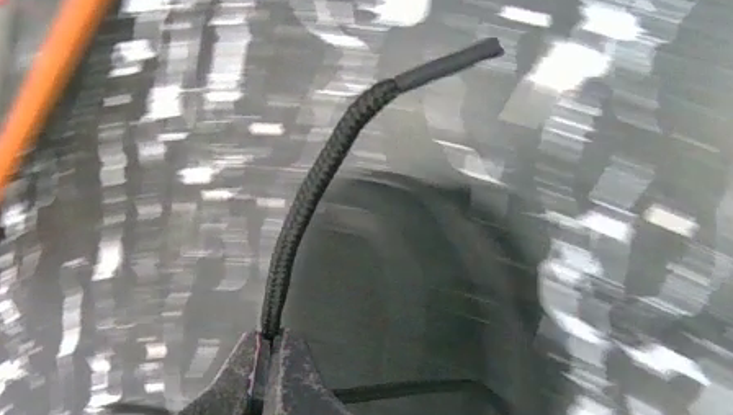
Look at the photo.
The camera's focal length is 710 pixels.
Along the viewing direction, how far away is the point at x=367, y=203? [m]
Roughly 0.278 metres.
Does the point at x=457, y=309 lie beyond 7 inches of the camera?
Yep.
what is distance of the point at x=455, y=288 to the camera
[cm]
Roughly 26.8 centimetres.
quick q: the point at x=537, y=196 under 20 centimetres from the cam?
Nope.
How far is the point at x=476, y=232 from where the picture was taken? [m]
Roughly 0.268 metres.
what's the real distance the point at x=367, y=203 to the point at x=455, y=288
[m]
Roughly 0.047 metres.
